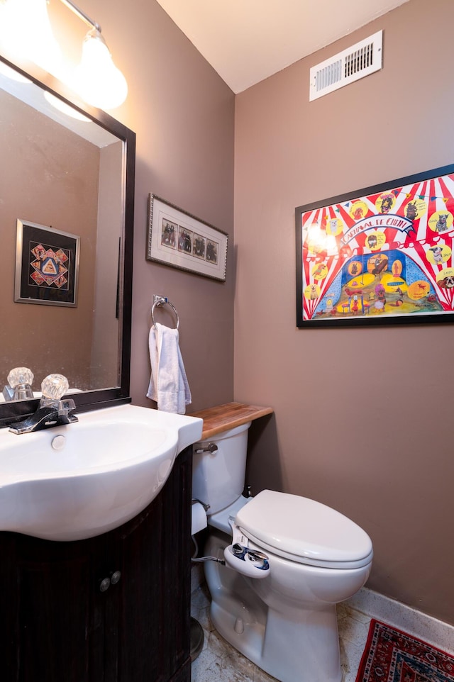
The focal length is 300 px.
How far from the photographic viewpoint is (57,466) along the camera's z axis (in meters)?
0.72

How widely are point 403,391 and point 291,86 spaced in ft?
5.13

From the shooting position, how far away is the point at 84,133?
0.98 metres

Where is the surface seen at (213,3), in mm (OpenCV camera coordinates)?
(-55, -1413, 1267)

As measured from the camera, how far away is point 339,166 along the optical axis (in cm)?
138

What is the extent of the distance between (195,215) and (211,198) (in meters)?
0.19

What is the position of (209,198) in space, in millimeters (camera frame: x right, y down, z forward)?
(-88, -718, 1527)

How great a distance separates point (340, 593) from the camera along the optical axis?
0.88 meters

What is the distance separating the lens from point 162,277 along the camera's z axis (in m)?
1.27

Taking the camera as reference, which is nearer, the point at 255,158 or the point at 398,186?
the point at 398,186

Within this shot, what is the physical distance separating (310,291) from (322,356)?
0.31 meters

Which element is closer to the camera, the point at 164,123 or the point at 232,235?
the point at 164,123

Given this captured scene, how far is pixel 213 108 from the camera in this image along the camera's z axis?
1561 millimetres

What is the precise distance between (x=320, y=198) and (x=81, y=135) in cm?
102

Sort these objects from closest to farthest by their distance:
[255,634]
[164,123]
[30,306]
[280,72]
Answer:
[30,306] < [255,634] < [164,123] < [280,72]

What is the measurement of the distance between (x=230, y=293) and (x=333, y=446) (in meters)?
0.93

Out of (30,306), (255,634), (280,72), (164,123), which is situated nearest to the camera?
(30,306)

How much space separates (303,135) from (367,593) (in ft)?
6.85

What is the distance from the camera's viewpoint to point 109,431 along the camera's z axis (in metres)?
0.84

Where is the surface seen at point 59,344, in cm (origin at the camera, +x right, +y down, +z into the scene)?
(-51, 1, 91)

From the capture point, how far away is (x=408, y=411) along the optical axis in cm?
120

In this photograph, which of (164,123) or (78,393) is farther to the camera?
(164,123)

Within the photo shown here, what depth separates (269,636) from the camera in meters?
1.02
